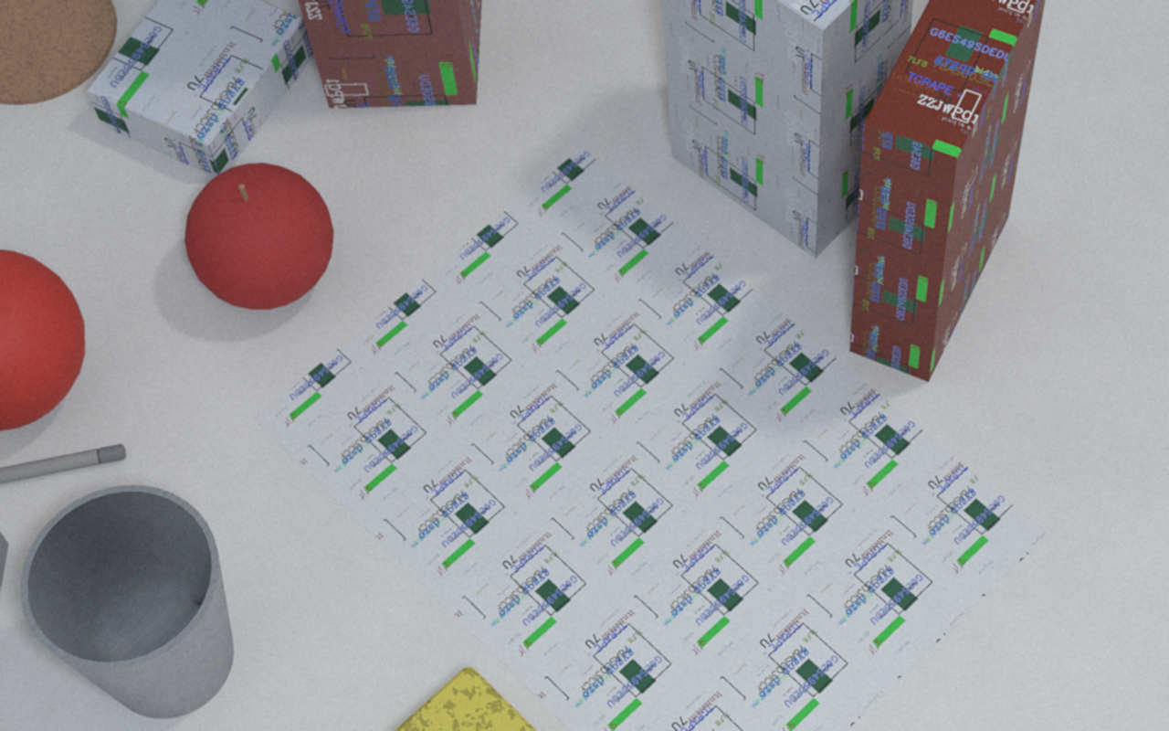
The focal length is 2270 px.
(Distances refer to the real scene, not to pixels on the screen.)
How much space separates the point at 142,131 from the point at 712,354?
30.5 centimetres

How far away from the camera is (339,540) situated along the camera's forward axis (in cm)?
101.4

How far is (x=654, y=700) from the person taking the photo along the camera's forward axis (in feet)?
3.17

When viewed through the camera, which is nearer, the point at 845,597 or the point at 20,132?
the point at 845,597

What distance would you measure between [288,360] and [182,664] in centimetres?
18.9

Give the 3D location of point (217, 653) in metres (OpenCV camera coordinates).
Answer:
(-0.154, 0.121, 0.951)

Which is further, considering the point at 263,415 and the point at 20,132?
the point at 20,132

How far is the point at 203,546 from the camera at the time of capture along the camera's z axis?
3.083ft

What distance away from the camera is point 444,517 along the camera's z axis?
3.333 ft

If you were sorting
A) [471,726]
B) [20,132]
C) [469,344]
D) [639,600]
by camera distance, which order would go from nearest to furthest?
[471,726] < [639,600] < [469,344] < [20,132]

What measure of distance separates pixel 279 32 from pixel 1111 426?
0.44 meters

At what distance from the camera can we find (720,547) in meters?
1.00

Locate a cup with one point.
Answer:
[132,598]

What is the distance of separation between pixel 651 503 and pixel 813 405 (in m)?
0.09

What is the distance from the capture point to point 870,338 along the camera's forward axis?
1023 millimetres

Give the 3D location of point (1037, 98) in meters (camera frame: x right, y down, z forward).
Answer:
(0.221, -0.130, 1.105)

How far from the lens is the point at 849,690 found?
0.96 m

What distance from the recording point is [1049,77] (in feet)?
3.64
